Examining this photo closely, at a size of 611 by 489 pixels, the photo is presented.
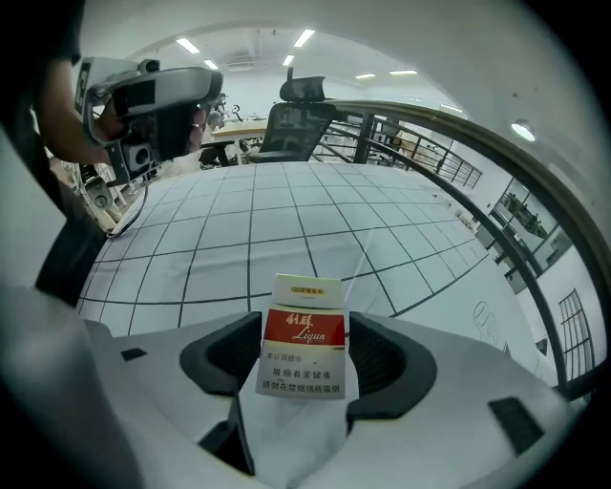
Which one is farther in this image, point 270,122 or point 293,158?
point 270,122

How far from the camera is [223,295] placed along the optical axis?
11.5 cm

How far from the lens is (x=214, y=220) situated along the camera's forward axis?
0.178 metres

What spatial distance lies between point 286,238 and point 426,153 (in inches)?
173.94

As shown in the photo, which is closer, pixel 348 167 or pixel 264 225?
pixel 264 225

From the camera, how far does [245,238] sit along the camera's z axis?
0.162m

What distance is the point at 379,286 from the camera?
5.16 inches

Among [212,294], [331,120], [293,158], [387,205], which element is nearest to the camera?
[212,294]

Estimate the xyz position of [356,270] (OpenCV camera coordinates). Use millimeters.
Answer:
(56, 30, 142)

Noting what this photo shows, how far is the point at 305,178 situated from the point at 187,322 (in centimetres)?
29.4

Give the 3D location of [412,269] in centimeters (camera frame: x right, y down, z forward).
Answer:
(13.2, 3.3, 14.7)

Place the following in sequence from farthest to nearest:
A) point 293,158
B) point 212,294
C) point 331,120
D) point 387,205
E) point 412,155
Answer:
point 412,155 → point 331,120 → point 293,158 → point 387,205 → point 212,294

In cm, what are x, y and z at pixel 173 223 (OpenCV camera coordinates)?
(-19.0, -2.8, 17.0)

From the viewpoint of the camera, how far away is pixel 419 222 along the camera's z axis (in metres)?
0.217

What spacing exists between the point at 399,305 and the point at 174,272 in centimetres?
23.1

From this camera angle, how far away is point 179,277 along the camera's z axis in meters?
0.119

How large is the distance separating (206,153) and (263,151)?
1745mm

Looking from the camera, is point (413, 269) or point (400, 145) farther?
point (400, 145)

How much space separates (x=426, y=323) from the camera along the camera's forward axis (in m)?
0.103

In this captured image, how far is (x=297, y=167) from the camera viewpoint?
12.74 inches

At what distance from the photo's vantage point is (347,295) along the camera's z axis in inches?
4.85

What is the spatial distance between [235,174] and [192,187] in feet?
0.309

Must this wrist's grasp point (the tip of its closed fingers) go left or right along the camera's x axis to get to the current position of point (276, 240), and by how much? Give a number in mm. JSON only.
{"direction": "left", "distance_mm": 23}

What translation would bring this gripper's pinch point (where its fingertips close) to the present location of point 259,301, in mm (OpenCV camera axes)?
(-30, -2, 9)

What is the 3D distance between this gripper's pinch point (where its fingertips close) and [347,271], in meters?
0.067
